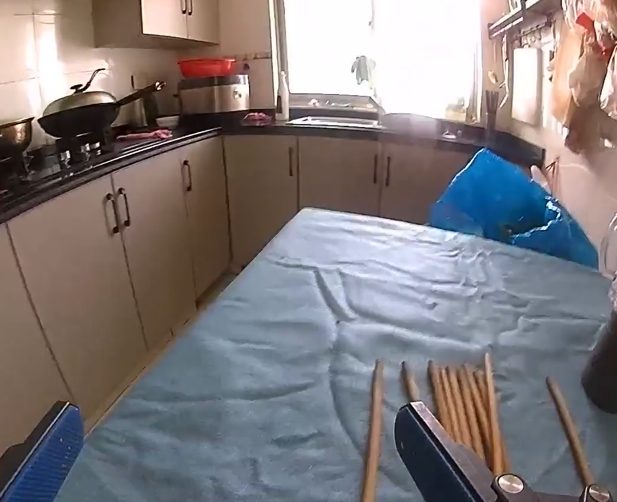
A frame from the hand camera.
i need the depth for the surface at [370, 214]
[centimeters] 163.4 centimeters
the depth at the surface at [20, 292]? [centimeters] 67.9 centimeters
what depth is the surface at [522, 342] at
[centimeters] 36.5 centimeters
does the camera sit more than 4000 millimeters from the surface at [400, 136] No
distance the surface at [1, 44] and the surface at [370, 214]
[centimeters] 171.3 centimeters
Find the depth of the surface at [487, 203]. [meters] 0.849 meters
